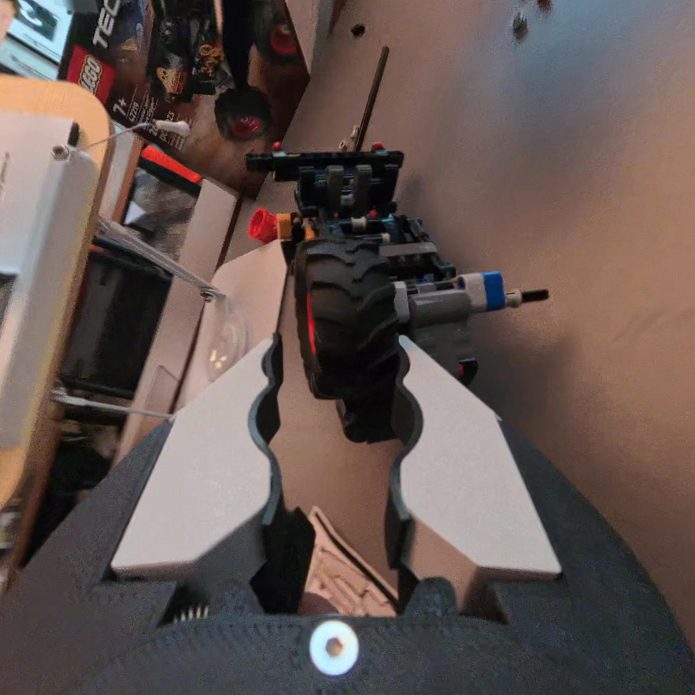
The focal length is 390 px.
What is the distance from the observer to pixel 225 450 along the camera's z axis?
82mm

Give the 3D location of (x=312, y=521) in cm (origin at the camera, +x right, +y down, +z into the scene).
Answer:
(-2.5, 12.0, 25.3)

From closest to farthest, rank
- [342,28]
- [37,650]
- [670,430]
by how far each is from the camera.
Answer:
1. [37,650]
2. [670,430]
3. [342,28]

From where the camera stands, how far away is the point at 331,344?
123mm

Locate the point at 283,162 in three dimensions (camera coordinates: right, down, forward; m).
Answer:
(-0.035, -0.096, 0.214)

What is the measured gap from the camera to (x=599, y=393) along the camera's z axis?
161 millimetres

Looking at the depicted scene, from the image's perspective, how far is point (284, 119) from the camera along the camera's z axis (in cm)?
43.2

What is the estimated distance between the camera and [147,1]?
33.8 centimetres

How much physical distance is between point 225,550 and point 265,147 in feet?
1.485

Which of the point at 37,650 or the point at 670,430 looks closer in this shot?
the point at 37,650

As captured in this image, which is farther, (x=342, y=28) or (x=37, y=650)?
(x=342, y=28)

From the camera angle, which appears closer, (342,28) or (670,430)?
(670,430)

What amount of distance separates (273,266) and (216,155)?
0.140 metres

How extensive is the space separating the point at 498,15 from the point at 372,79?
11.2cm

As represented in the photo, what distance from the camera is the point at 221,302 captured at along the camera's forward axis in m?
0.434

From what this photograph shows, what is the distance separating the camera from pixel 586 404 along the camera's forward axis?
0.534 feet

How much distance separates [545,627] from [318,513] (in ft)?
0.712

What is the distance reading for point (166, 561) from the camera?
0.059 m

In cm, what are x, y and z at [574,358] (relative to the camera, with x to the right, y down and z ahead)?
(9.8, 0.6, 17.1)

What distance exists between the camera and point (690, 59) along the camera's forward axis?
17.4 cm

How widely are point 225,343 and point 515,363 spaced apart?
28.9 centimetres

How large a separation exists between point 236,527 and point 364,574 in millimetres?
179

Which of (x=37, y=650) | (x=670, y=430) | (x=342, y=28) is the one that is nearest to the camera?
(x=37, y=650)
